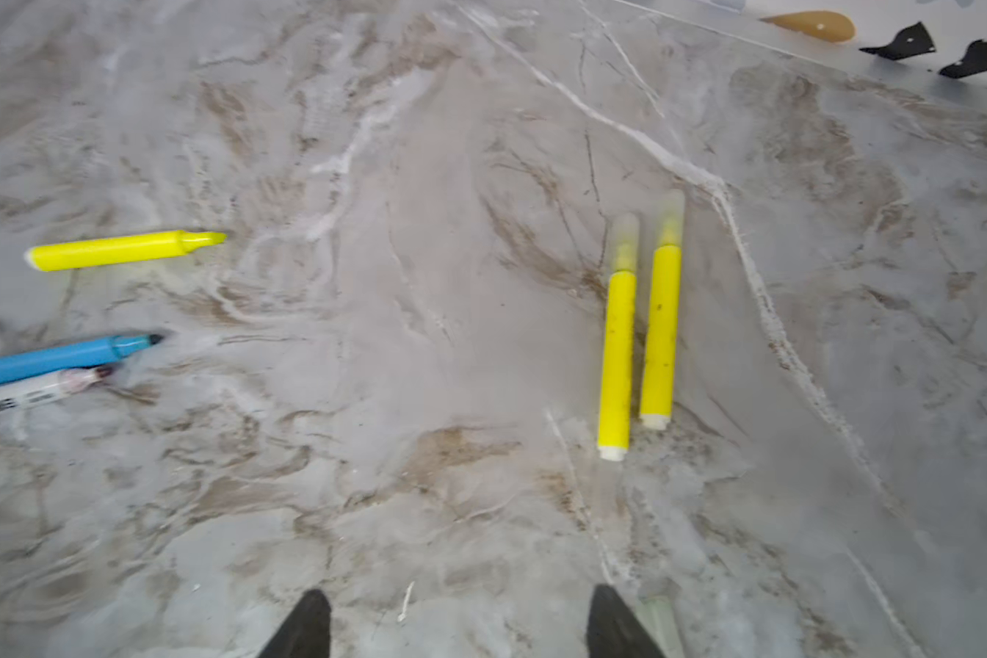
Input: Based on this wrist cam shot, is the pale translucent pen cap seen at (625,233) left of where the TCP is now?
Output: No
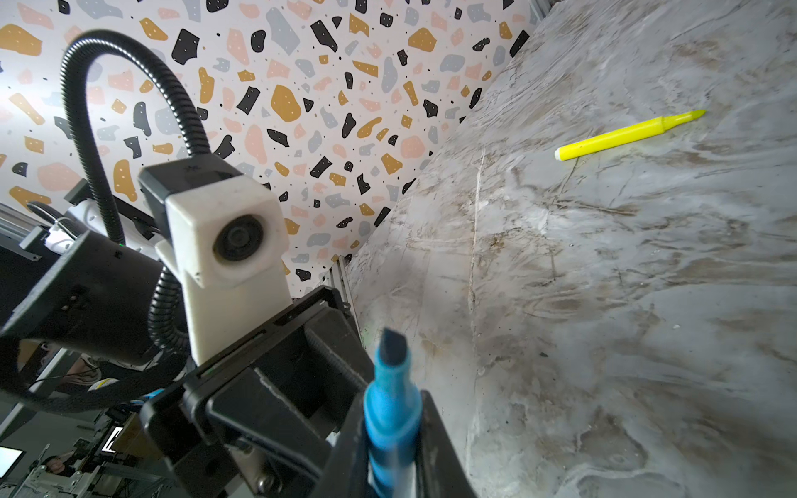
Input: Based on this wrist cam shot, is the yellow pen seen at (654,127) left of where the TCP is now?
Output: No
